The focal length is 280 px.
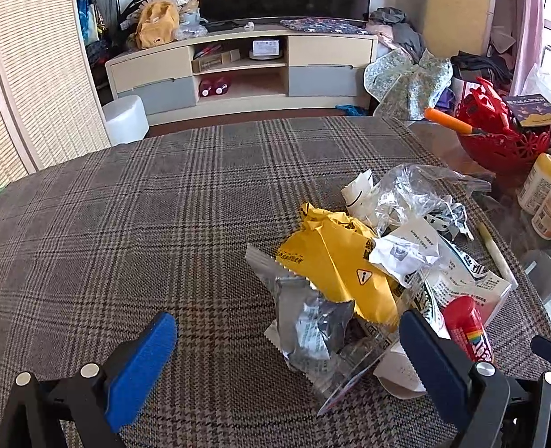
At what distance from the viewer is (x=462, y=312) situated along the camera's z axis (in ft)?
0.505

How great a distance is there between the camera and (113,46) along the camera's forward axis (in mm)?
1278

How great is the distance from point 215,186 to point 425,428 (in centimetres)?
35.9

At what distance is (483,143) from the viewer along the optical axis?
1.134ft

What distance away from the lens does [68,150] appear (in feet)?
2.442

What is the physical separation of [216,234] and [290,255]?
129 millimetres

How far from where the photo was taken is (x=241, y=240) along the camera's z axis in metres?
0.295

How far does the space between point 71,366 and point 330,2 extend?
77.41 inches

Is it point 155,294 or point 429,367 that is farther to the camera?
point 155,294

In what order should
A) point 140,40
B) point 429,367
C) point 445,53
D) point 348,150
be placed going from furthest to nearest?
point 445,53 > point 140,40 > point 348,150 > point 429,367

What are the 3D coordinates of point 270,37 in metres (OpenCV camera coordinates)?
(-0.038, -0.979, 1.208)

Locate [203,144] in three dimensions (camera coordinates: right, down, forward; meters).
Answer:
(-0.123, -0.136, 0.447)

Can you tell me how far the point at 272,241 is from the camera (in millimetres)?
293

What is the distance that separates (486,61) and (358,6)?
0.867 meters

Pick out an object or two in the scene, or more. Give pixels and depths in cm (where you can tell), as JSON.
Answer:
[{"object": "crumpled silver foil wrapper", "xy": [312, 327], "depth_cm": 13.5}, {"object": "clear plastic bag", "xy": [419, 188]}, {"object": "plaid-covered tabletop", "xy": [111, 237], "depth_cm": 30.6}, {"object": "yellow bag", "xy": [343, 269], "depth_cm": 16.9}]

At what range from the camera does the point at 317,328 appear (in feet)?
0.457

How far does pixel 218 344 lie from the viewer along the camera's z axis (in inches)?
8.47
